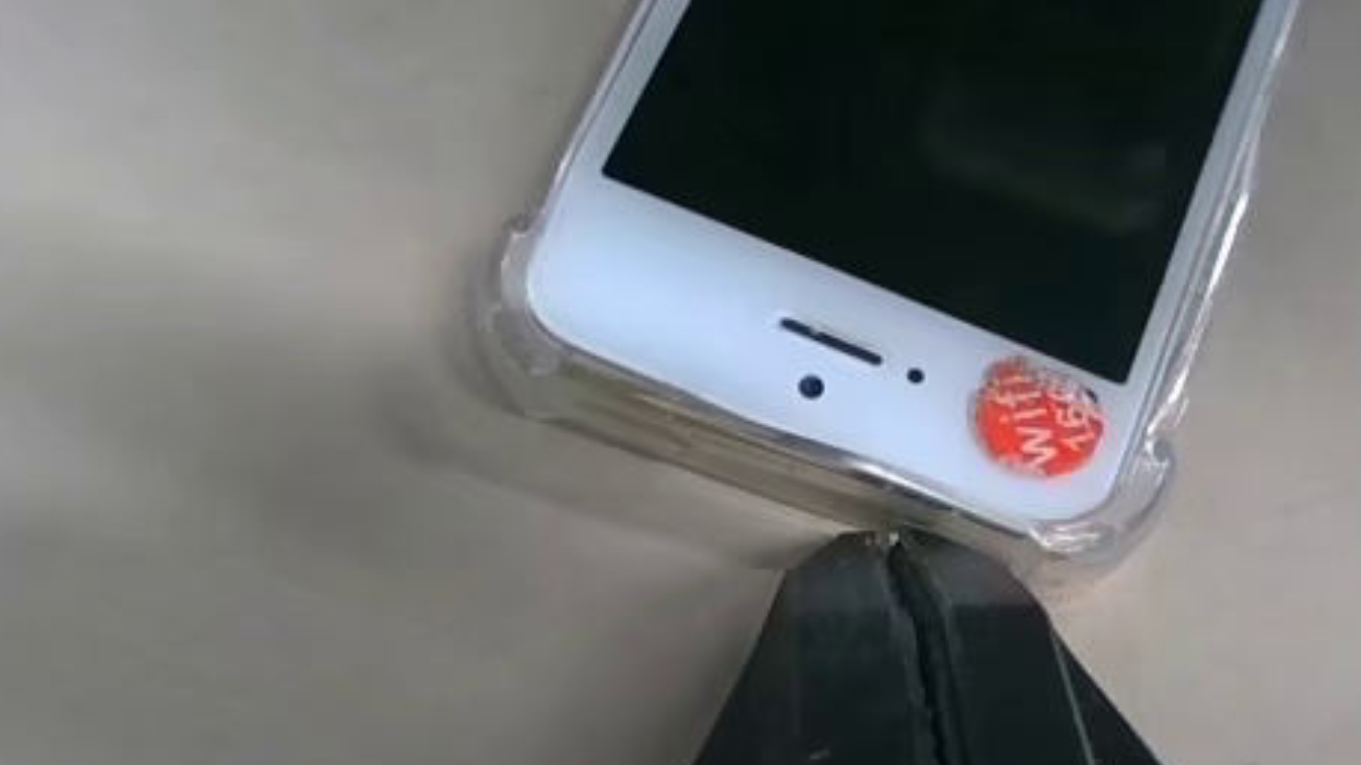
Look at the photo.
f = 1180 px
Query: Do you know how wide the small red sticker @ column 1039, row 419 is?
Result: 1.1 cm
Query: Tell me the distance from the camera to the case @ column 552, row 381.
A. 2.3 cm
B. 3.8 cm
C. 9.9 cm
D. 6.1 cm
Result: C
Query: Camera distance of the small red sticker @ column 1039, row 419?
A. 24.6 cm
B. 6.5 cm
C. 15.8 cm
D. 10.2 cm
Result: D
